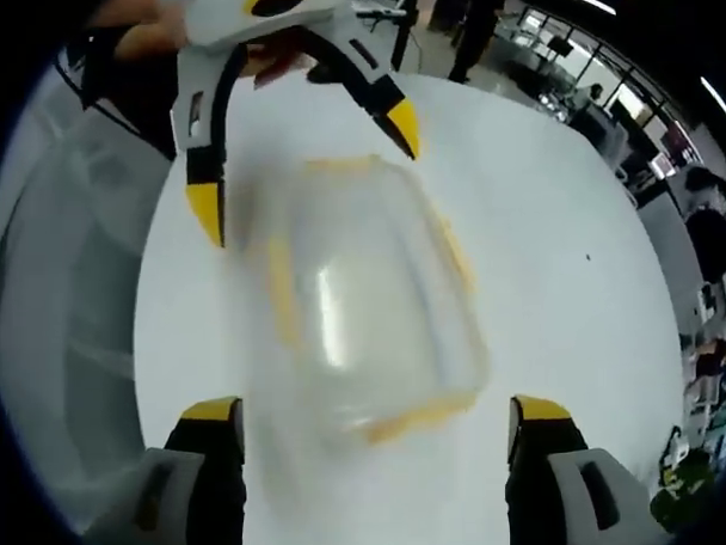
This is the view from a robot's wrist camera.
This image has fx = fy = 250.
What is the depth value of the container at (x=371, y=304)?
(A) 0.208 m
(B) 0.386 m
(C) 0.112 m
(A) 0.208 m
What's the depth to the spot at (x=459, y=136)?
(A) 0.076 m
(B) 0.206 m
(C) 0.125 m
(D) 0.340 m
(D) 0.340 m
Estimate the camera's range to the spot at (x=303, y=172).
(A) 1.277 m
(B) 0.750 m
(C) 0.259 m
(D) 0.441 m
(C) 0.259 m
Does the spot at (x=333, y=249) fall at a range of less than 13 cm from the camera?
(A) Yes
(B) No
(B) No
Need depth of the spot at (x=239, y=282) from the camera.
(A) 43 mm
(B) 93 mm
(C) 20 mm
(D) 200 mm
(D) 200 mm
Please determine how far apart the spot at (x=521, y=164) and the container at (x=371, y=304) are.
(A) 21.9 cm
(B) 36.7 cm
(B) 36.7 cm
